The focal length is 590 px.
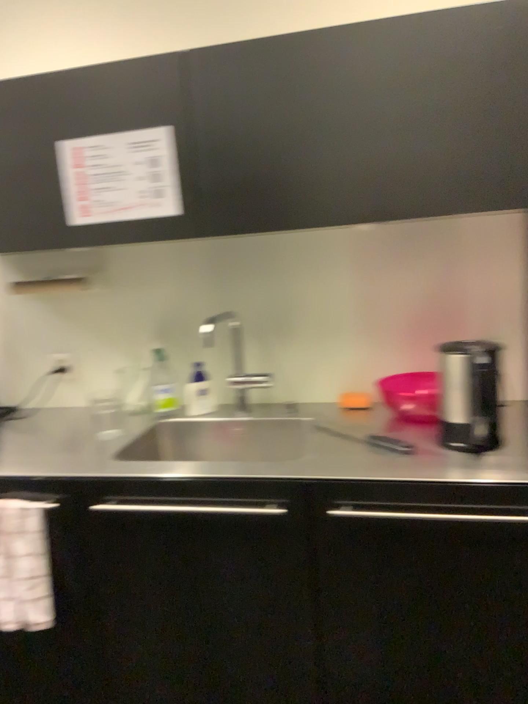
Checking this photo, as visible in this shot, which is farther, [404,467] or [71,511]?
[71,511]

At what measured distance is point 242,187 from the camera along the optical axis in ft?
4.80

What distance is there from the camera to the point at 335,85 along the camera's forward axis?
1.37 m

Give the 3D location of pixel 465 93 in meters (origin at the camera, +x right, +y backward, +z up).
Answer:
(0.45, -1.31, 0.56)

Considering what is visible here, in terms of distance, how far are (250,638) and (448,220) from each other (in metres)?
1.23

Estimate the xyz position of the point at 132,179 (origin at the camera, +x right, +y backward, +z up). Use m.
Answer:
(-0.34, -1.54, 0.43)

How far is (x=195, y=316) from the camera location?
191 cm

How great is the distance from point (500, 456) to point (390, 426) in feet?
1.33

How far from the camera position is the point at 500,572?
4.00 ft

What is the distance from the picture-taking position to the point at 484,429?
135 centimetres

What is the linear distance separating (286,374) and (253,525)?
636 mm

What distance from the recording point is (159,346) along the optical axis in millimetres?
1953

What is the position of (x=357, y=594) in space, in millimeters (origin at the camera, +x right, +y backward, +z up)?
(211, -1313, -556)

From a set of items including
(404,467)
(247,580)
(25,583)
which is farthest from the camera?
(25,583)

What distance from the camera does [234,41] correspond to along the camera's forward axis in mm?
1630

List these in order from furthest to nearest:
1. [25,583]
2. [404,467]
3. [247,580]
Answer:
[25,583]
[247,580]
[404,467]

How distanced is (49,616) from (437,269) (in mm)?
1402

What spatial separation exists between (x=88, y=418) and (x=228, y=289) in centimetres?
70

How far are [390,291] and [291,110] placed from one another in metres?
0.63

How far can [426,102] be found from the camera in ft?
4.38

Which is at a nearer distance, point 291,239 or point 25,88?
point 25,88

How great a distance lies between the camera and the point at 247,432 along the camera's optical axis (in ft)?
5.74

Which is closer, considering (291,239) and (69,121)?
(69,121)
